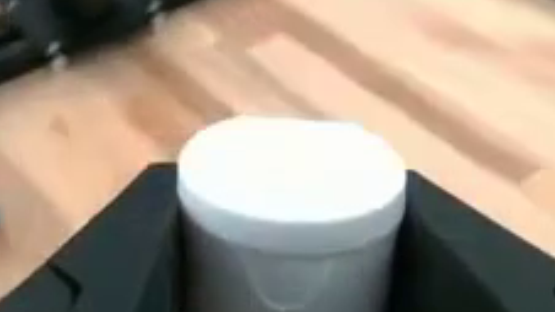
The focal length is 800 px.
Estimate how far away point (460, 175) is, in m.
0.57
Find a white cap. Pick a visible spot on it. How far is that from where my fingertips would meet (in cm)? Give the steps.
Where the fingertips would meet: pixel (286, 202), depth ≈ 10.9 cm
White cap: pixel (291, 183), depth ≈ 9.0 cm
Forward = object depth − fingertip depth = 9.0 − 10.9 = -1.9 cm
Right of the fingertips ≈ -0.1 cm
Down from the fingertips ≈ -0.5 cm
Distance = √(forward² + right² + down²) = √((-1.9)² + (-0.1)² + (-0.5)²) = 2.0 cm
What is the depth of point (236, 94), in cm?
68.1
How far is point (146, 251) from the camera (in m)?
0.08
